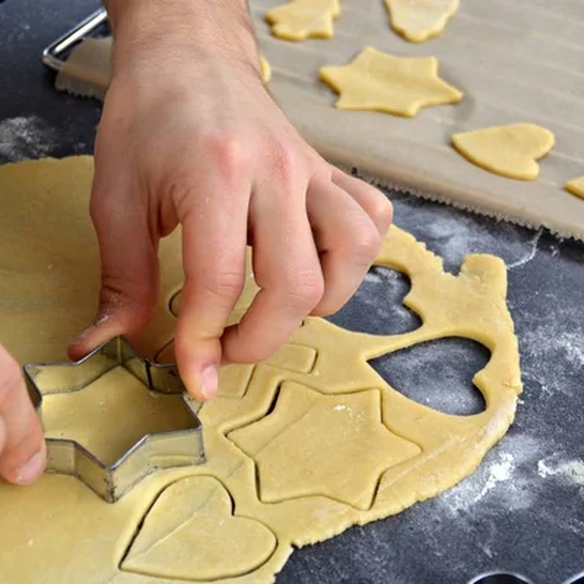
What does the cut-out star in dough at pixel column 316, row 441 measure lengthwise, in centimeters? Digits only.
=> 7.3
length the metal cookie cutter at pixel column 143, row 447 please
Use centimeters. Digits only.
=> 7.3
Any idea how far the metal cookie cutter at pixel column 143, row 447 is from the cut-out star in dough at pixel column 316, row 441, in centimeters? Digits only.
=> 7.0
